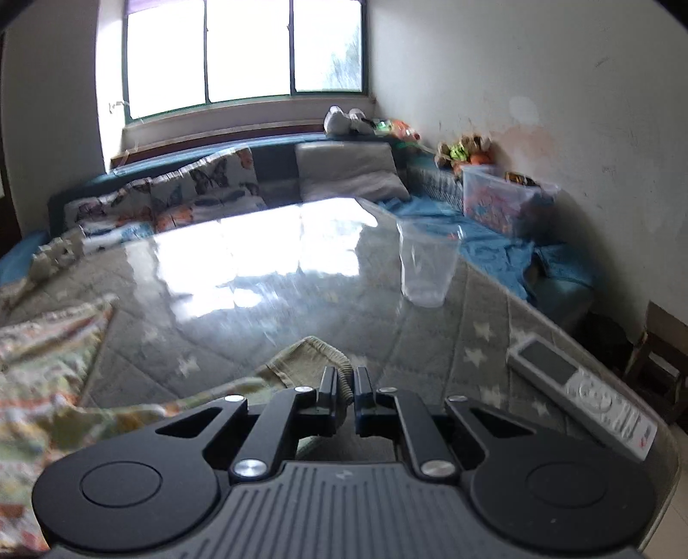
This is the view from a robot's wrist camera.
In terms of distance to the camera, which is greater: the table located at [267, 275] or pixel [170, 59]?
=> pixel [170, 59]
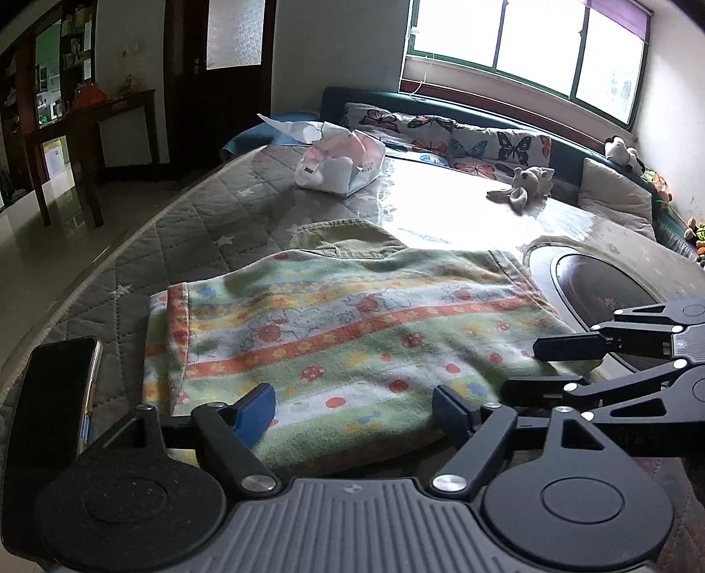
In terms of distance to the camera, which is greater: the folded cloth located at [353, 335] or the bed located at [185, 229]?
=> the bed
